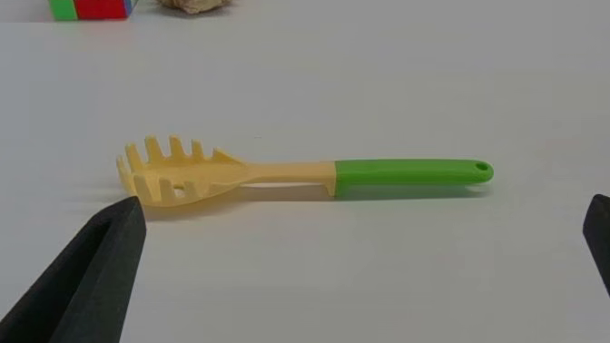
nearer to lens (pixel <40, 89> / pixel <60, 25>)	pixel <40, 89>
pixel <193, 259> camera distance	0.248 metres
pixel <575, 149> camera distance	0.318 metres
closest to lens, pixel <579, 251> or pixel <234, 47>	pixel <579, 251>
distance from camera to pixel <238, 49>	0.424 metres
